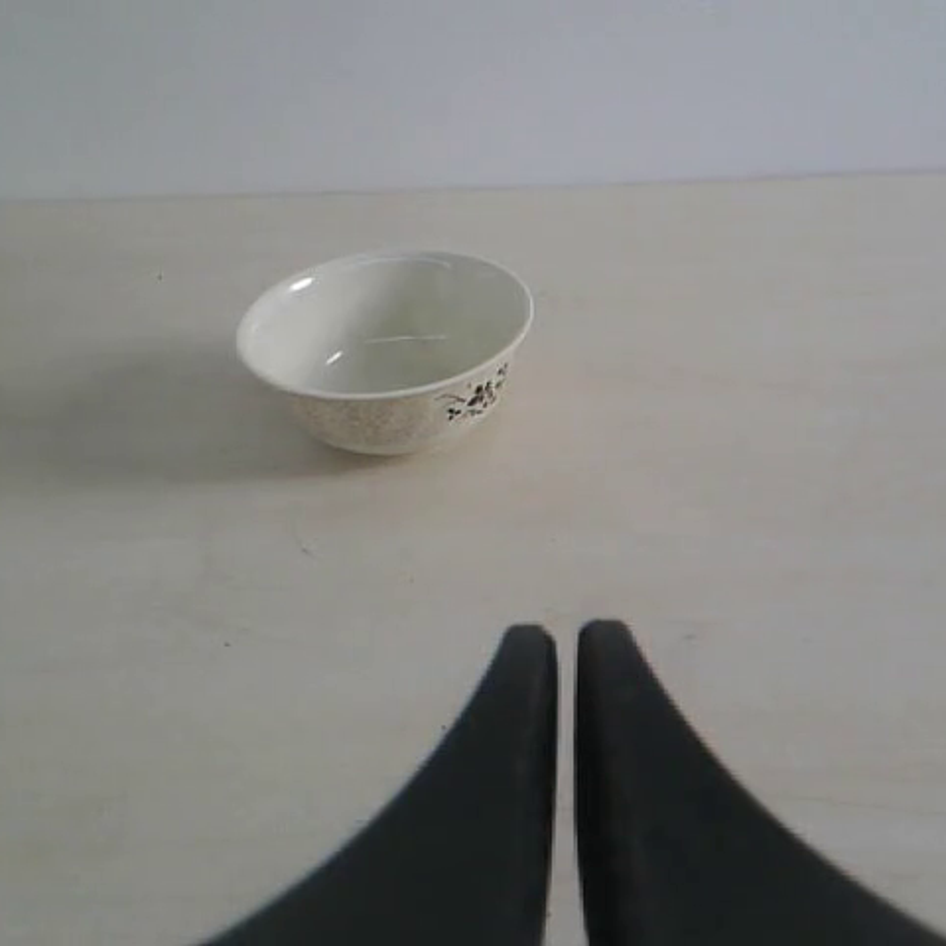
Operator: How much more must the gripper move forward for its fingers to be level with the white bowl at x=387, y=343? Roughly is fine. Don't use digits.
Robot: Thirty-six centimetres.
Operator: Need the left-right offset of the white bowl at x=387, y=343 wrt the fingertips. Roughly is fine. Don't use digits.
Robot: Eight centimetres left.
